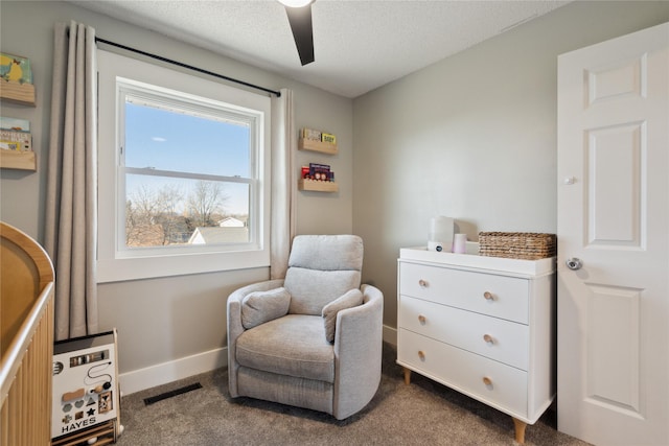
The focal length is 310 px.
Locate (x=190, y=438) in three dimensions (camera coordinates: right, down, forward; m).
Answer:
(-0.78, 1.17, 1.66)

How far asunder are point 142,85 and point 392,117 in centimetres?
207

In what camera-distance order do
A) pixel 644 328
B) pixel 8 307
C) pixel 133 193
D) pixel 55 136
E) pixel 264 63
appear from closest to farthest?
pixel 8 307 < pixel 644 328 < pixel 55 136 < pixel 133 193 < pixel 264 63

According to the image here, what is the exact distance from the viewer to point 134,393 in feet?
6.79

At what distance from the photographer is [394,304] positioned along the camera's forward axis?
116 inches

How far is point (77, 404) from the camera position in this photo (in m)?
1.60

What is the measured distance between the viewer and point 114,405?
166cm

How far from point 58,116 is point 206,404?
197 centimetres

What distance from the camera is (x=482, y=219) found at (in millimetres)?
2285

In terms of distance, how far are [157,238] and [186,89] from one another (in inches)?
45.2

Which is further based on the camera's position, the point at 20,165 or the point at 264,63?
the point at 264,63

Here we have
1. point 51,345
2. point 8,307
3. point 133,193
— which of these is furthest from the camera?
point 133,193

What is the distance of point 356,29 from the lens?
2.14 metres

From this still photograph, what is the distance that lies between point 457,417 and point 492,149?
1801 millimetres

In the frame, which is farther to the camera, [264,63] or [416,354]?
[264,63]

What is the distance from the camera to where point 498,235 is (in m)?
1.88

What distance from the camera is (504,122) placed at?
217 centimetres

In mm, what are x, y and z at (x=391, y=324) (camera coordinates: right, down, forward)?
(553, 984, 2961)

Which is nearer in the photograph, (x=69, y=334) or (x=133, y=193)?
(x=69, y=334)

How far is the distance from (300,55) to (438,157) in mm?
1473

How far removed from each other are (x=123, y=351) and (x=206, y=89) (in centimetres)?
199

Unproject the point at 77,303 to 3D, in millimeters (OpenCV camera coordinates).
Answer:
(-1510, 474, 1796)

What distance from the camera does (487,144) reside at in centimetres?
226
